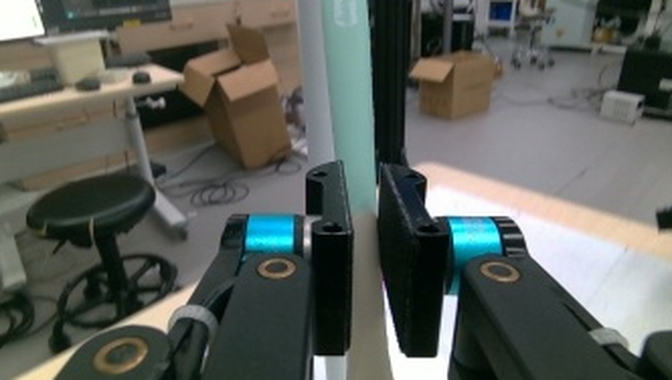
Comparing how far point (x=17, y=243) and point (x=565, y=19) are from the camera, the nearer is point (x=17, y=243).
Comparing how far point (x=361, y=362) and point (x=523, y=136) are from the camera, the nearer is point (x=361, y=362).
Comparing how far point (x=235, y=239) and point (x=648, y=57) are from the camera, the nearer is point (x=235, y=239).
Measured from the camera, point (x=446, y=207) is 0.63 m away.
